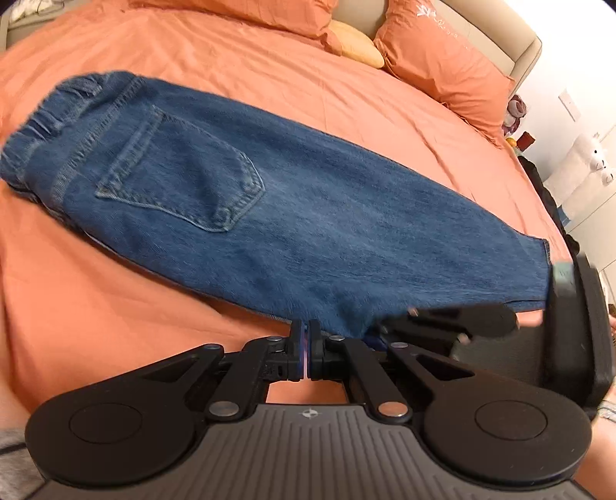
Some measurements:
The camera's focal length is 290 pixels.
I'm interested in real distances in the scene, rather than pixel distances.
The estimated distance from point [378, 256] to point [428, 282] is 7cm.
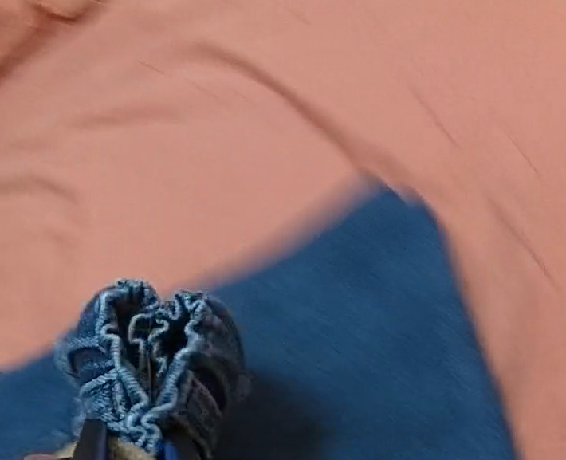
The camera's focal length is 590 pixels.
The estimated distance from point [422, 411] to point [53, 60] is 67cm.
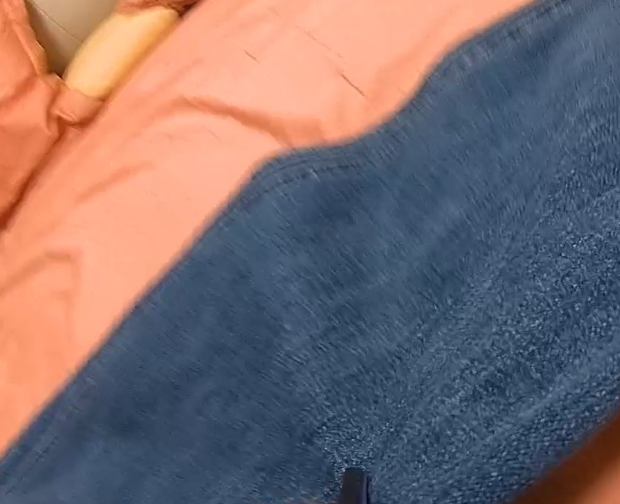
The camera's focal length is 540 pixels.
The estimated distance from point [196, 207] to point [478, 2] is 22cm.
